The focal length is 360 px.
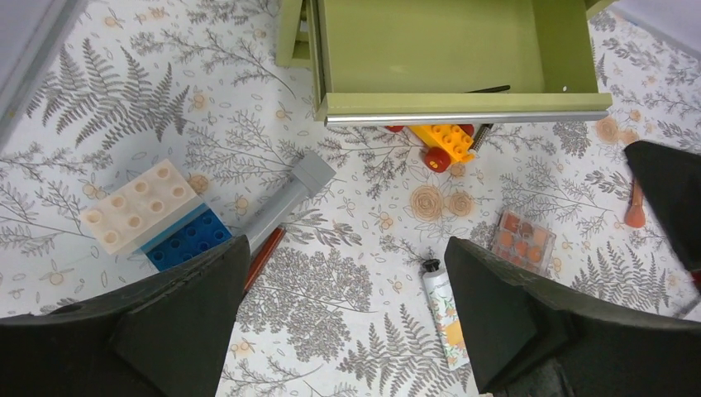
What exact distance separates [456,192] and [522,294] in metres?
0.320

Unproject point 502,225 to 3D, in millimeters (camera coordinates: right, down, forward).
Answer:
(169, 26, 400)

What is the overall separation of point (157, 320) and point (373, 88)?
260 millimetres

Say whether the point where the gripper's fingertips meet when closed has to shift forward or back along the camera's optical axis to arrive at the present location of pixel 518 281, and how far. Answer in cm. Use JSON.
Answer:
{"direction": "back", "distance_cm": 5.5}

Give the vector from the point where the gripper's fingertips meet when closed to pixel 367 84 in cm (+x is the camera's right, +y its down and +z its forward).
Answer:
(1.5, -11.8, 14.9)

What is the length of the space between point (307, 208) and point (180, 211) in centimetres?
12.9

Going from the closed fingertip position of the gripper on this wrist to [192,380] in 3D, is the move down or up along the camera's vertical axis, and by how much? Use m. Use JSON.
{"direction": "down", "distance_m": 0.030}

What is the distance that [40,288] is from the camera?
0.288 m

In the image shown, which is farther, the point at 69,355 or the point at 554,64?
the point at 554,64

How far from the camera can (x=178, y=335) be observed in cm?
8.8

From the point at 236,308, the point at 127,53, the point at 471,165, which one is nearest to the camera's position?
the point at 236,308

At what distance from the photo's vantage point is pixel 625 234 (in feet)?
1.477

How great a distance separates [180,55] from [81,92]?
9.2cm

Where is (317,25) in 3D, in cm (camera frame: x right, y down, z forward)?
(-2.7, -14.0, 27.9)

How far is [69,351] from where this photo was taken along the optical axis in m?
0.054

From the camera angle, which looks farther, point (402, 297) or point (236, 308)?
point (402, 297)

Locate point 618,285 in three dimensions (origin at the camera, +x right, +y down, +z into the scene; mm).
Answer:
(331, 103, 436)

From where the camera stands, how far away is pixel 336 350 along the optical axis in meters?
0.339

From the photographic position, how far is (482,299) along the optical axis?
112mm

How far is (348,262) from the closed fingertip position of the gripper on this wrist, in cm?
21.0

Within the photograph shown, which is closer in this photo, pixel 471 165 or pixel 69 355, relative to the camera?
pixel 69 355

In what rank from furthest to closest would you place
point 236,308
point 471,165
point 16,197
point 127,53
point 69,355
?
point 471,165 → point 127,53 → point 16,197 → point 236,308 → point 69,355

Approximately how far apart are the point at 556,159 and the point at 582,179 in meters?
0.044

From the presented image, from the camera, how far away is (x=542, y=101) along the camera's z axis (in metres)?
0.273

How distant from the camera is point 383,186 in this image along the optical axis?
376mm

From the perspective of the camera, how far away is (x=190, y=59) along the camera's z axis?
344 mm

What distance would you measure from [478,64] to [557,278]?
26.4cm
